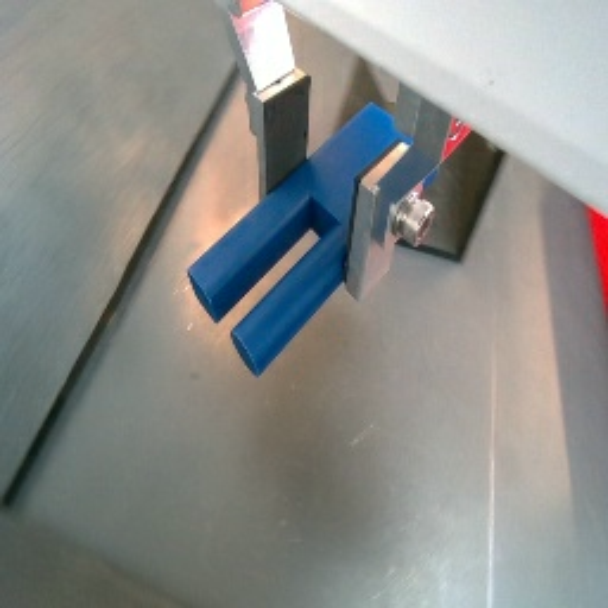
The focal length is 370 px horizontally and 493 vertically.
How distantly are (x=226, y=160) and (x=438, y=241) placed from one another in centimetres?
17.8

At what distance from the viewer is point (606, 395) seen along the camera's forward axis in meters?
0.223

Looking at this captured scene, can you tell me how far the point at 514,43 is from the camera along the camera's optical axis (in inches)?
2.36

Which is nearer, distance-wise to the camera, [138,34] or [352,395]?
[352,395]

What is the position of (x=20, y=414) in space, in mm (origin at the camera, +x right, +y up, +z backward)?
(-154, -45, -205)

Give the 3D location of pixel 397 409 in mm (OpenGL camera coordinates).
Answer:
(60, -46, -222)

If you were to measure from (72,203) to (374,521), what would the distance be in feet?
0.773

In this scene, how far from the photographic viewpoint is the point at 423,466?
0.208 metres

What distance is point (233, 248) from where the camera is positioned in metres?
0.146

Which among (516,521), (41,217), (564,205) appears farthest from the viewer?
(564,205)

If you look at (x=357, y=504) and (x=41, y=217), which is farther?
(x=41, y=217)

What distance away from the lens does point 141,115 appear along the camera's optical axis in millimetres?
283

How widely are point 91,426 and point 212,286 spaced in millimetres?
135

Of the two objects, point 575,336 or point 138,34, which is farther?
point 138,34

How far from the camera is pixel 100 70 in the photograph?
10.52 inches

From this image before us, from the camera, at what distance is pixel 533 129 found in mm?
60

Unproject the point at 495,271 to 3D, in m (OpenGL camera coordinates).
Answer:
(0.141, 0.018, -0.263)

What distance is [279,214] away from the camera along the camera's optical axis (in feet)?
0.498

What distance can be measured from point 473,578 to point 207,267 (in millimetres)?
172

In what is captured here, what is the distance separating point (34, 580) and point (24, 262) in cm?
13.0

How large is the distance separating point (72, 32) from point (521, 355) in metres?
0.345

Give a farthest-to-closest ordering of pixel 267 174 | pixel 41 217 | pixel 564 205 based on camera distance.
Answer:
pixel 564 205 → pixel 41 217 → pixel 267 174

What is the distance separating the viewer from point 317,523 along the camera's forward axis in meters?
0.196
